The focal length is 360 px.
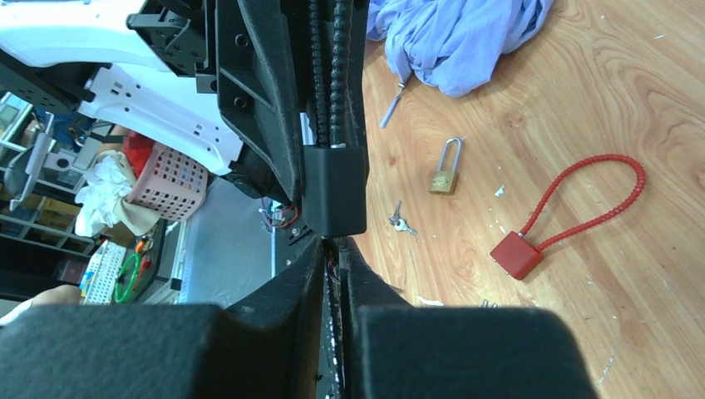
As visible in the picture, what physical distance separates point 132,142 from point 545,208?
94.2 centimetres

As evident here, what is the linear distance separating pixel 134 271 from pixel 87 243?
390.6 centimetres

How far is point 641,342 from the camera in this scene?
0.818 ft

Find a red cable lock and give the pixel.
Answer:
(516,253)

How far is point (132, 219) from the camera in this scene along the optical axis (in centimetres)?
89.7

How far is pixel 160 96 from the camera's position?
46.2 cm

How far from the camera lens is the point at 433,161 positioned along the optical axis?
45.5 centimetres

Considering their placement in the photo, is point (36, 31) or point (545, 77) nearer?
point (36, 31)

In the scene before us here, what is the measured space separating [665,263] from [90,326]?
1.114 ft

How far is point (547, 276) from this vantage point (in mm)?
309

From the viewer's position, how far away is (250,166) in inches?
21.45

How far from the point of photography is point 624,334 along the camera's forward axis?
25.7 cm

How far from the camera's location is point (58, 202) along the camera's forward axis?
4158 mm

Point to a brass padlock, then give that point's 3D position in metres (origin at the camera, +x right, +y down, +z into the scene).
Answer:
[445, 178], at (0.112, -0.022, 0.417)

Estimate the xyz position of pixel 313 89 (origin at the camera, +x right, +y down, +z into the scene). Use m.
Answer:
(-0.014, -0.044, 0.145)

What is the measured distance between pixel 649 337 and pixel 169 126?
536mm

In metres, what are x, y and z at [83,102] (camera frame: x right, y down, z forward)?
(-0.311, -0.111, 0.415)

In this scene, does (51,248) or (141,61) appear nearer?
(141,61)

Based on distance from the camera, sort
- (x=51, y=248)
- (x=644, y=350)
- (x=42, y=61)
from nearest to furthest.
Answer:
1. (x=644, y=350)
2. (x=42, y=61)
3. (x=51, y=248)
